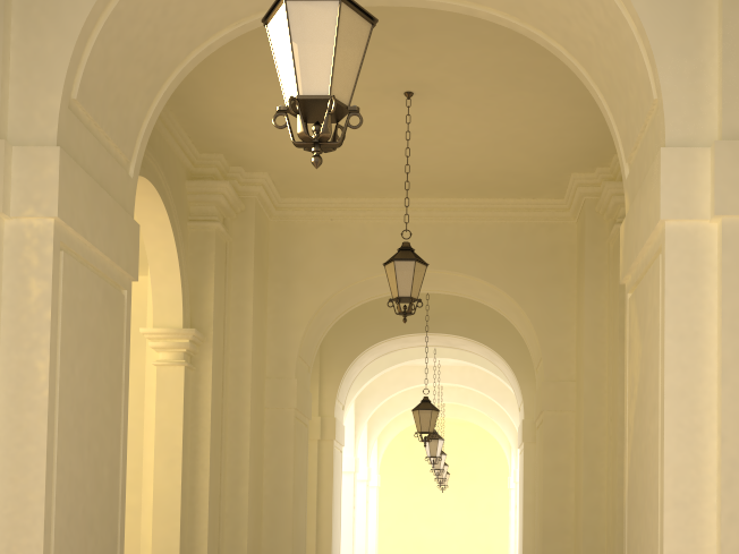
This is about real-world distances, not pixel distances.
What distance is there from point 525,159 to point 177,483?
6.03m

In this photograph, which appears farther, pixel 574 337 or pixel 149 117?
pixel 574 337

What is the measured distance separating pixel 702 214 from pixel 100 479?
13.8 ft

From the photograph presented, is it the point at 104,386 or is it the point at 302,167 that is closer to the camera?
the point at 104,386

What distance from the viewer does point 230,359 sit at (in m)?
13.6

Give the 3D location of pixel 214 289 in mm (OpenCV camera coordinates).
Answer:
(-1980, 179, 13139)

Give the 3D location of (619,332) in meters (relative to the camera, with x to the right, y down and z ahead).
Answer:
(3.14, 0.67, 12.48)

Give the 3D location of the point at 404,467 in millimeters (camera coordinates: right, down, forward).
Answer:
(1387, 7711, 40308)

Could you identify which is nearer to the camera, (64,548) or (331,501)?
(64,548)

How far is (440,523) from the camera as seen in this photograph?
130 ft

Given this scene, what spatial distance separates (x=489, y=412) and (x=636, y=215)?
25221mm

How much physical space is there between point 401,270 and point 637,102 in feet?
14.9

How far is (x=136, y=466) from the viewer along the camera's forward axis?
62.1 feet

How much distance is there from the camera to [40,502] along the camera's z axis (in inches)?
228

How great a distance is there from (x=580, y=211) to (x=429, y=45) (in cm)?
459

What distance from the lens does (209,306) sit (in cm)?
1305

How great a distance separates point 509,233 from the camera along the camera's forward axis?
1477 cm

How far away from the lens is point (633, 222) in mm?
6812

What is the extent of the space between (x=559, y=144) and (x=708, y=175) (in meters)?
6.95

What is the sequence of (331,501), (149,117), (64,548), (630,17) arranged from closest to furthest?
1. (64,548)
2. (630,17)
3. (149,117)
4. (331,501)

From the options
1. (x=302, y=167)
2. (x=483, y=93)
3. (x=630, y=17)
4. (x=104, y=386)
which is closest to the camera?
(x=630, y=17)

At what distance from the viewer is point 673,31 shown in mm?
6174

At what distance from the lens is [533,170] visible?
1363 centimetres
